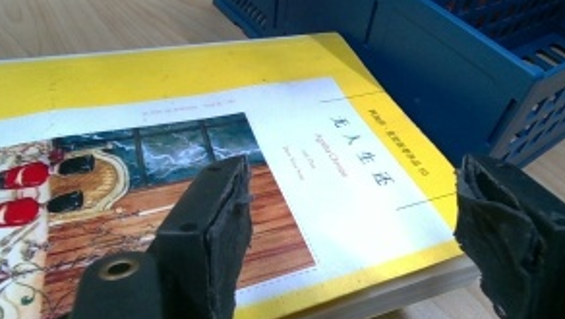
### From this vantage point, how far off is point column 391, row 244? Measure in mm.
135

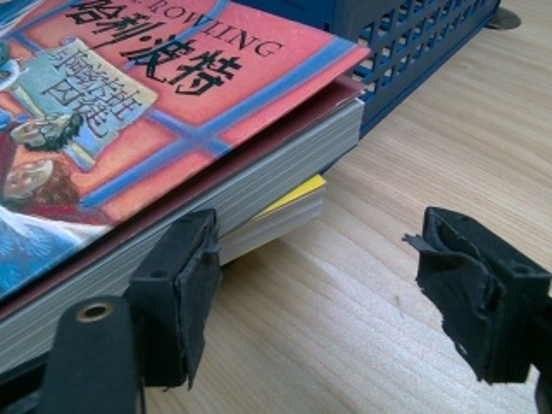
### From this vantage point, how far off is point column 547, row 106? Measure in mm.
240

